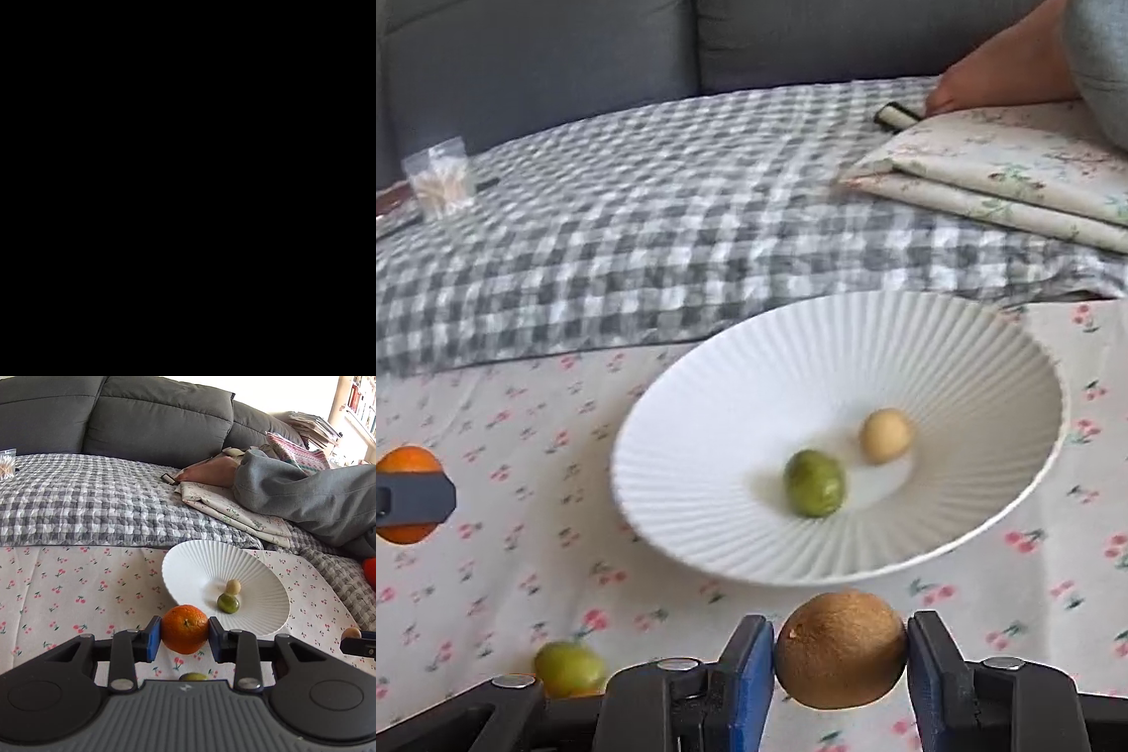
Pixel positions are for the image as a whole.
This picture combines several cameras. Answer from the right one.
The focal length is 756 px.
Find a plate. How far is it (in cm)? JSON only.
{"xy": [740, 400], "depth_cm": 41.2}
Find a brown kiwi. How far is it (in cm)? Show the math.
Location: (839, 649)
Edges: (841, 593), (841, 710)
Size in the image = 710 - 593 = 117 px
Physical size ~ 2.2 cm
Distance from the camera = focal length * physical size / size in the image = 756 * 2.2 / 117 = 14.2 cm
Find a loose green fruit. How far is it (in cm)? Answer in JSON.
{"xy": [566, 664], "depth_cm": 29.3}
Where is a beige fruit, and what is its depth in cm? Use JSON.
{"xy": [888, 436], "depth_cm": 36.7}
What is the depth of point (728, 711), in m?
0.10
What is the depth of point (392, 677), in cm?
32.7
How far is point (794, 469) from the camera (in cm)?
35.1
